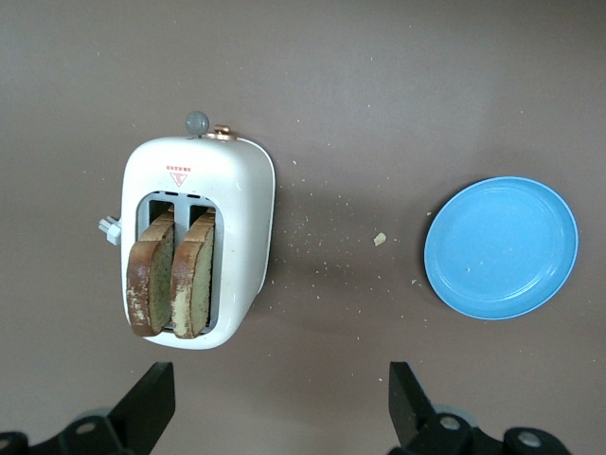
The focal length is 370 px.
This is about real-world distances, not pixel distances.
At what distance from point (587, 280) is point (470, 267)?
0.550 feet

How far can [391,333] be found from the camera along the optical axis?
550 mm

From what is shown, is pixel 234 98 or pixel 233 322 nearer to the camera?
pixel 233 322

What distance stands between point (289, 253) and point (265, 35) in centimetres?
29.0

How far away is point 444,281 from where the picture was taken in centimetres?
51.6

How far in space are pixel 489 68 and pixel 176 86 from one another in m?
0.404

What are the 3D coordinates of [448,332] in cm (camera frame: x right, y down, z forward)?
(21.1, 14.9, 54.3)

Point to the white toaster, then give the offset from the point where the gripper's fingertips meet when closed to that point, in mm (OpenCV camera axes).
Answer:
(241, 218), offset (-53, -75, 195)

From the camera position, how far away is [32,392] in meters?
0.622

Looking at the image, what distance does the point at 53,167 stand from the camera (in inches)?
20.60

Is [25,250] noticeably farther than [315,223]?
Yes

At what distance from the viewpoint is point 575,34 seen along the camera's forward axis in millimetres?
442

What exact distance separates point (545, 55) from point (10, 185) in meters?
0.750

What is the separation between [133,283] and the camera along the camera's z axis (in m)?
0.312

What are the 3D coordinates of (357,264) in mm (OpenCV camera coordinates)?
(73, 48, 528)

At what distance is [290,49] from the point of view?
0.467 metres

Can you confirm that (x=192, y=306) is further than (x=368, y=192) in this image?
No

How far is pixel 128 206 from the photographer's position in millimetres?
361
